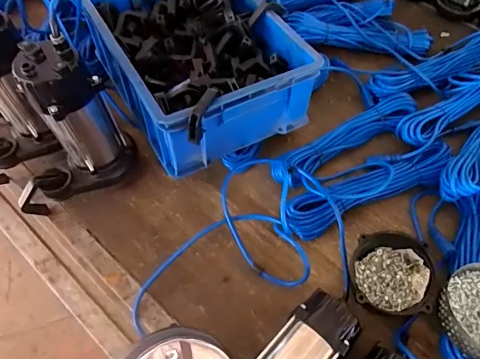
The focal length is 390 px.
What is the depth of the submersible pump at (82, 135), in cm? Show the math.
Edge pixels: (48, 38), (47, 215)
True size ≈ 27.9 cm
Size in the image = √((48 - 47)² + (215 - 38)²) = 177 px
Depth = focal length × true size / size in the image = 390 × 27.9 / 177 = 61.5 cm
